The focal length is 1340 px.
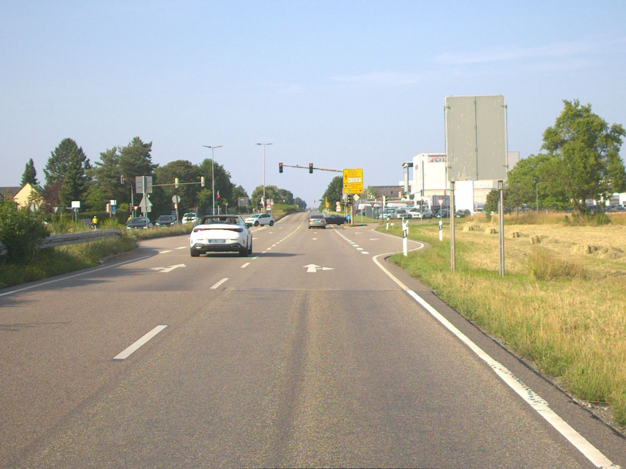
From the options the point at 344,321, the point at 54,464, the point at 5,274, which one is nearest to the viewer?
the point at 54,464

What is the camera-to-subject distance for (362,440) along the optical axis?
8931 millimetres

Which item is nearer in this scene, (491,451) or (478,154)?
(491,451)

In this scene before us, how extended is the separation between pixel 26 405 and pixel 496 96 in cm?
2280

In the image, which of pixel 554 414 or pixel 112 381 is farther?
pixel 112 381

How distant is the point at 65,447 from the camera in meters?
8.59

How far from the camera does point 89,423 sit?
958cm

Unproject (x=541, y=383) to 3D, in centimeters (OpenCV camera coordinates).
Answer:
(200, 130, 1171)

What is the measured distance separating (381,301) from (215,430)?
13.1 meters

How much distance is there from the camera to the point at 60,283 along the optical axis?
27207 millimetres

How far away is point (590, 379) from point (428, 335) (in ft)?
14.8

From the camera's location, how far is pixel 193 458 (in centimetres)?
832

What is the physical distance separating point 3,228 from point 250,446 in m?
20.3

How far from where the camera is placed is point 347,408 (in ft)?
33.9

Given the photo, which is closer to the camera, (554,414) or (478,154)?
(554,414)

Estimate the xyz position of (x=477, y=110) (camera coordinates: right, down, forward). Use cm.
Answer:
(391, -293, 3177)

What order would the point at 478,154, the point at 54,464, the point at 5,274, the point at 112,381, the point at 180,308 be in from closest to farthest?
the point at 54,464 → the point at 112,381 → the point at 180,308 → the point at 5,274 → the point at 478,154

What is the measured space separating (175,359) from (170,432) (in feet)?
14.6

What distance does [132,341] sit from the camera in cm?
1539

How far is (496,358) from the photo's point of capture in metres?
13.7

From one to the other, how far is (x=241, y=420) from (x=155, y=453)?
1409 mm

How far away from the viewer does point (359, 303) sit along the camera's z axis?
21.6m

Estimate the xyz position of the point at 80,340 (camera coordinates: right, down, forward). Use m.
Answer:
(-2.67, 1.21, 15.44)
